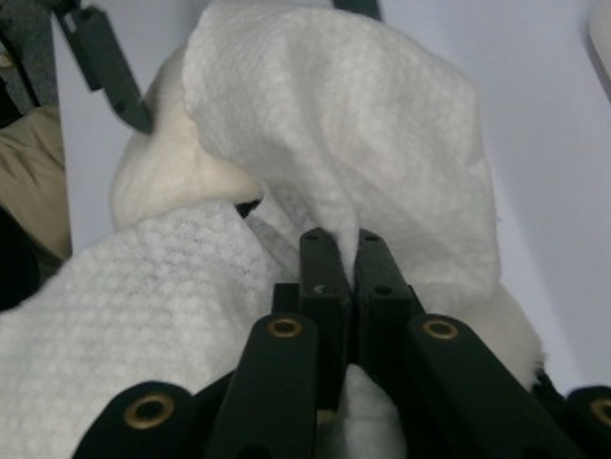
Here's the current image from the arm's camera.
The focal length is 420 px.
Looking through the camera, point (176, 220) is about 12.6 cm away.
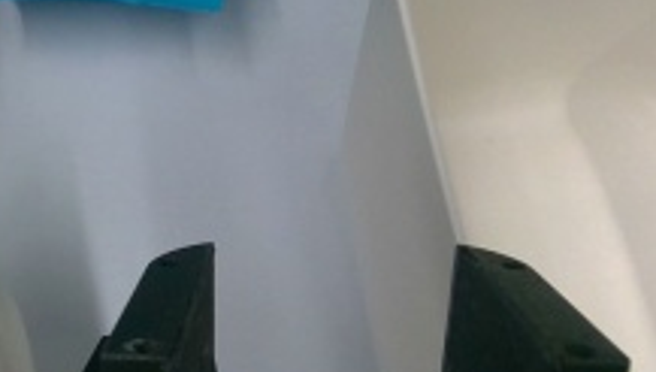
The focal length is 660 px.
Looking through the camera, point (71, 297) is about 26.6 cm away.
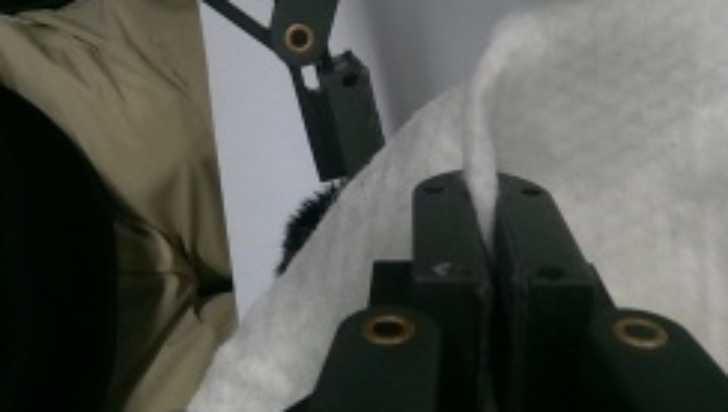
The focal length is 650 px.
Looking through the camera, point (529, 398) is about 7.7 cm away.
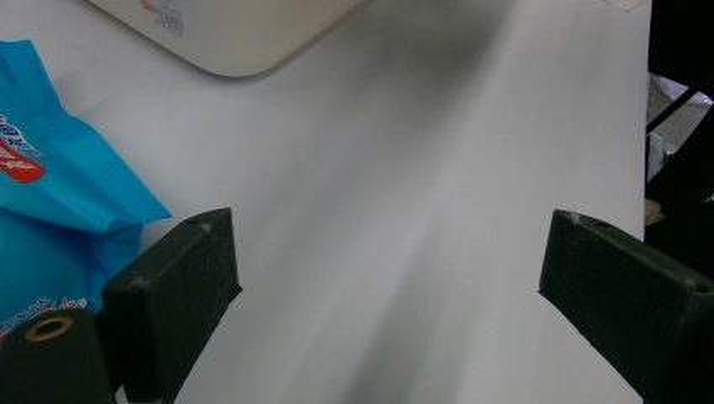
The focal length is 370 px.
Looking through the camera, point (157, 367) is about 6.3 cm away.
